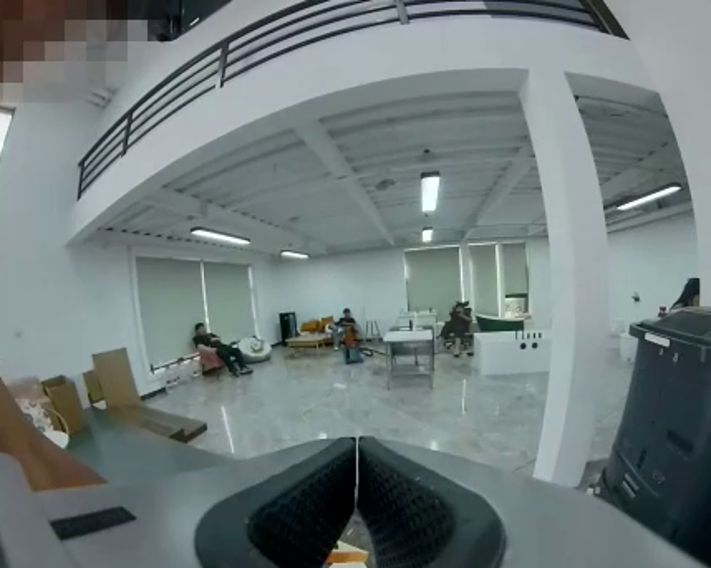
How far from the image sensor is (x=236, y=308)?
5961mm

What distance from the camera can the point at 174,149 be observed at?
1.62m

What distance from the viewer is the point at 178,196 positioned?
2.58 metres

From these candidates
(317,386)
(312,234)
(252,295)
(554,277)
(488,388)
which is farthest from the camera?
(252,295)

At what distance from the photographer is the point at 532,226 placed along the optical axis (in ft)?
15.75

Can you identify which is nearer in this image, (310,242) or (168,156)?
(168,156)

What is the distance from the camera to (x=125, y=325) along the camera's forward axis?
3202 mm

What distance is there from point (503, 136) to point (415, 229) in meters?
3.08

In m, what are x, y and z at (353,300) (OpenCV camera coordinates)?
(-0.037, 0.369, 5.608)

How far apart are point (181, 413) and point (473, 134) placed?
16.053 ft

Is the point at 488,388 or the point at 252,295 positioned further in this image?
the point at 252,295

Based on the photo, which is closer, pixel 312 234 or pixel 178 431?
pixel 178 431

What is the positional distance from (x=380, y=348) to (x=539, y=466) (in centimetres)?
438.8

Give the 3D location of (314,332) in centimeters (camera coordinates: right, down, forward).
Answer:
(-97.9, 112.3, 576.3)

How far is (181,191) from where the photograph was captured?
2.53 meters

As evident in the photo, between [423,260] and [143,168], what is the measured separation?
192.89 inches

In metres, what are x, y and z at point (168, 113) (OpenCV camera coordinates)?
(-1.790, -1.716, 1.899)

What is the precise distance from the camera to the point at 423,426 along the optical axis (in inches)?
94.46

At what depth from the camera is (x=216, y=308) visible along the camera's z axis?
5.41m

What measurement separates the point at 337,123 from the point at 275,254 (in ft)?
14.65

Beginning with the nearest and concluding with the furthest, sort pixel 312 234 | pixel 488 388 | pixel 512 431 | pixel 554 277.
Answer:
1. pixel 554 277
2. pixel 512 431
3. pixel 488 388
4. pixel 312 234

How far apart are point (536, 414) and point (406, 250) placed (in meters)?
3.95

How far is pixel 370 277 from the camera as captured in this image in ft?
18.09
